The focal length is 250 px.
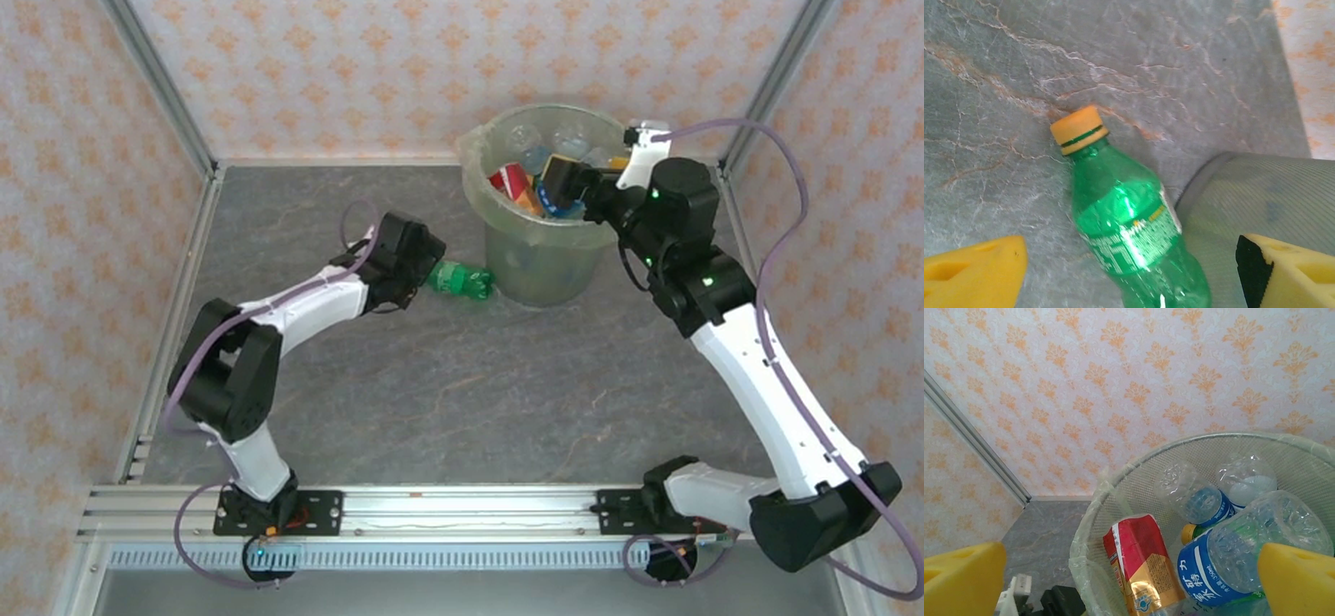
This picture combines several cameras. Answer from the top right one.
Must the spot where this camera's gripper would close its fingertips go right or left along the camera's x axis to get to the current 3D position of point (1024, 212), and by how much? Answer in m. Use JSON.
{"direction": "left", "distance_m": 0.064}

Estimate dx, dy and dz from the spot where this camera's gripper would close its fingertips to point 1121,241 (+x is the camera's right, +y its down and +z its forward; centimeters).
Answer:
(-0.4, 1.3, 4.5)

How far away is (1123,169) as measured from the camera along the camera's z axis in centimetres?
14.7

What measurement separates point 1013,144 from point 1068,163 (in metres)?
0.04

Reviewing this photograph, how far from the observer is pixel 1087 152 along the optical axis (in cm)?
14.4

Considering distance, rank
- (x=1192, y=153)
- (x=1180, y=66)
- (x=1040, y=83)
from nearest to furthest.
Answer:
(x=1040, y=83), (x=1180, y=66), (x=1192, y=153)

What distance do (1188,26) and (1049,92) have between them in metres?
0.14

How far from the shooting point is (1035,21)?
0.14 metres

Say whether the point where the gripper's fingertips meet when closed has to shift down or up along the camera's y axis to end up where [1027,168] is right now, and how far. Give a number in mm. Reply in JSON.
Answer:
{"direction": "up", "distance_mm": 26}

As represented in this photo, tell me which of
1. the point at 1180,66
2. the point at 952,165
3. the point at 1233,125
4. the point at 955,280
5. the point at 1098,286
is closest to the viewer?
the point at 955,280

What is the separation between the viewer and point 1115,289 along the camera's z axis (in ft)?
0.69

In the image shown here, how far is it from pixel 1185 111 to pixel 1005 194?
0.17 metres

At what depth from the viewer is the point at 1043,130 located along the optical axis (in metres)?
0.16

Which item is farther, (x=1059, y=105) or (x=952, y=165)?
(x=1059, y=105)

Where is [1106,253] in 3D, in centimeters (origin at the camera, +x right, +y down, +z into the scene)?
(-1.1, 5.6, 14.3)

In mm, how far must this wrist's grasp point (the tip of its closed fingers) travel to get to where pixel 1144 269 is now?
61

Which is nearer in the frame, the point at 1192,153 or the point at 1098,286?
the point at 1098,286

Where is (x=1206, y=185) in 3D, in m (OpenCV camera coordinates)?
(0.077, 0.030, 0.242)

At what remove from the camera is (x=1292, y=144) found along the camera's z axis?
0.41m

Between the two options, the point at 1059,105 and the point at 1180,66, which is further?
the point at 1180,66

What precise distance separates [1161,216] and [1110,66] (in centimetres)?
10.8

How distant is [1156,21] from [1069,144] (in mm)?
128

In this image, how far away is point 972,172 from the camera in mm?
135

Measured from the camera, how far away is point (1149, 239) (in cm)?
14.3

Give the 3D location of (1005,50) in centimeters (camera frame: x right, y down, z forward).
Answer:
(-6.6, -5.7, 13.7)

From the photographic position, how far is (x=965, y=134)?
0.429 ft

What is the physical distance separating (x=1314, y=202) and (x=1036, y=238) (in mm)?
194
